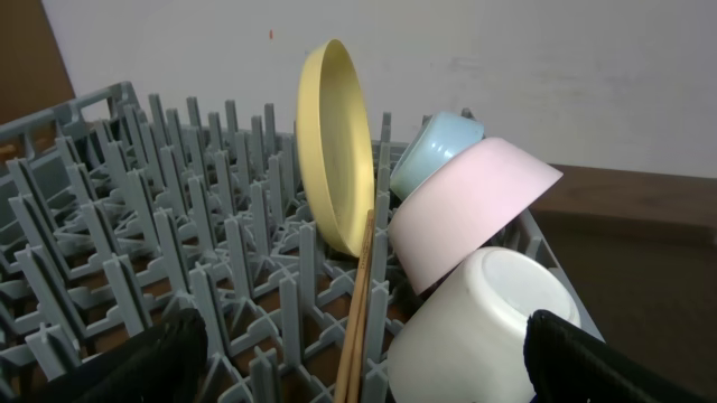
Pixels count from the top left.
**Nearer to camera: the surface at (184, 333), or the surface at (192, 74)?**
The surface at (184, 333)

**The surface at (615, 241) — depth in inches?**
Roughly 16.6 inches

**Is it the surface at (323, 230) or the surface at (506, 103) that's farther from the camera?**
The surface at (506, 103)

